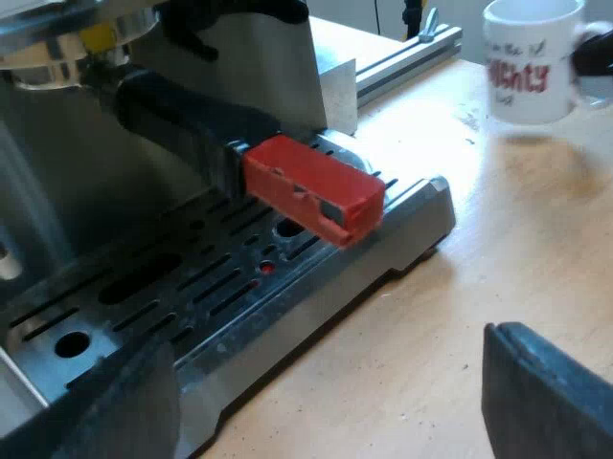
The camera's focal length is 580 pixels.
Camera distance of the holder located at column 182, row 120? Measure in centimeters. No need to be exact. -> 21 cm
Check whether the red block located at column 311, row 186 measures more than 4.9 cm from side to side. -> no
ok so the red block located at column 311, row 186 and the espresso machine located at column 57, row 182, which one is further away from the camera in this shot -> the espresso machine
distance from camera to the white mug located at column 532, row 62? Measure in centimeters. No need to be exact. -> 50 cm
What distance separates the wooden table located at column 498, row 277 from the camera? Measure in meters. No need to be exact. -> 0.42 m
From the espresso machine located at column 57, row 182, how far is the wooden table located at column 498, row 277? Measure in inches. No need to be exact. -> 12 in
